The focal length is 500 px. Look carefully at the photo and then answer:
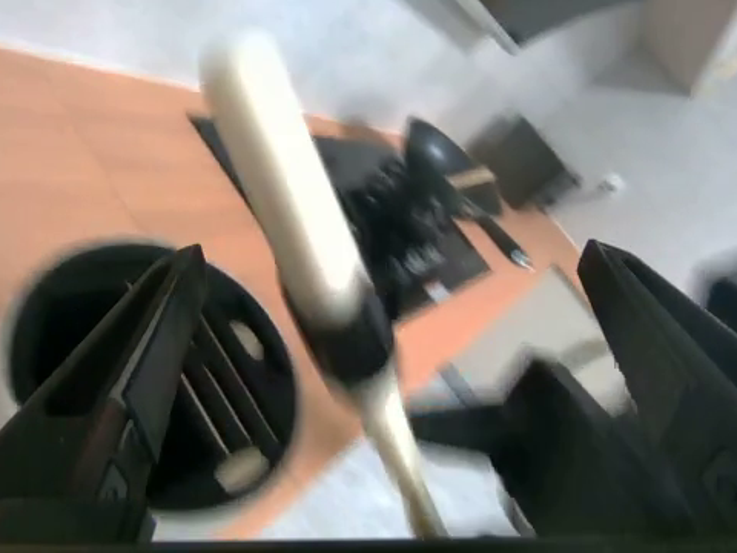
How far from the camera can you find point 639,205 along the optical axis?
1.50m

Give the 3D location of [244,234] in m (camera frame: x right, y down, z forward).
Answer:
(-0.166, -0.057, 0.673)

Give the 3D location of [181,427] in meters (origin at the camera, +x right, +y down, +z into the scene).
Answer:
(-0.077, 0.062, 0.202)

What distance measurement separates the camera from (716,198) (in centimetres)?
139.6

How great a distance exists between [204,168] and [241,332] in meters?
0.50

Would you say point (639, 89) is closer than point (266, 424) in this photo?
No

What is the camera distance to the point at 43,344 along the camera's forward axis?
0.19 metres

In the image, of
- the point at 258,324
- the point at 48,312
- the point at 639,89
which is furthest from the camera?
the point at 639,89

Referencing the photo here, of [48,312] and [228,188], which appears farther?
[228,188]

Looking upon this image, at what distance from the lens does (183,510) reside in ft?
0.59

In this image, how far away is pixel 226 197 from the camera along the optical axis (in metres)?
0.69

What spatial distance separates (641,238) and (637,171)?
203mm

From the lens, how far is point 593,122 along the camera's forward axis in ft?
5.10

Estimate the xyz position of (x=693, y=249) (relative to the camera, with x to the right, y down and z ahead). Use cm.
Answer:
(94.0, -7.8, 144.0)

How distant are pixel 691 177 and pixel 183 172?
1408 mm

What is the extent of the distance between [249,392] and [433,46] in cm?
95.6

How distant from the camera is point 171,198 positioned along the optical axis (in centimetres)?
60.7

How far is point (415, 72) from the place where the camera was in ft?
3.44

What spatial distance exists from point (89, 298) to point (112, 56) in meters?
0.60

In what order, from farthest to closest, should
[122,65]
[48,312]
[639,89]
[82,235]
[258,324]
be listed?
[639,89] > [122,65] > [82,235] > [258,324] > [48,312]

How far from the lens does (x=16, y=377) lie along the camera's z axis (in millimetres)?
173

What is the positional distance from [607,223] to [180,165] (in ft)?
4.37

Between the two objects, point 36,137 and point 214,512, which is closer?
point 214,512
